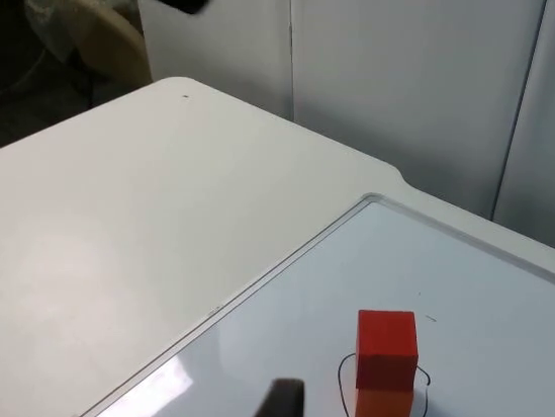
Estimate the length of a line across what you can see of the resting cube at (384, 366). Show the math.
Physical size ≈ 4.9 cm
Edges: (356, 366), (416, 368)
Size in pixels = √((416 - 356)² + (368 - 366)²) = 60 px
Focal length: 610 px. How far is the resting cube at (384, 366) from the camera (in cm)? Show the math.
Depth = focal length × physical size / size in pixels = 610 × 4.9 / 60 = 49.8 cm
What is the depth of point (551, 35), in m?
0.701
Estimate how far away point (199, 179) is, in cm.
87.1
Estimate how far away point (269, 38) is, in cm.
101.1
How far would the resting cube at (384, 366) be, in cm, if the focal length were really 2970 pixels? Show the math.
Depth = focal length × physical size / size in pixels = 2970 × 4.9 / 60 = 242.6 cm
